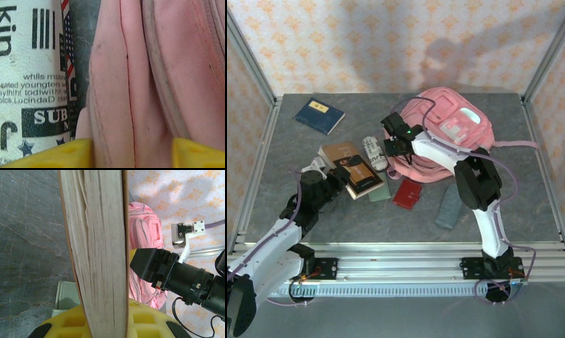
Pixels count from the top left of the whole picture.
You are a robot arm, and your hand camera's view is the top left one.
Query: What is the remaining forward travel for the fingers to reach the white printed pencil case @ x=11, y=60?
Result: Around 4.5 centimeters to go.
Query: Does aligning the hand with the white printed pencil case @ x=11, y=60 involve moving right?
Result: no
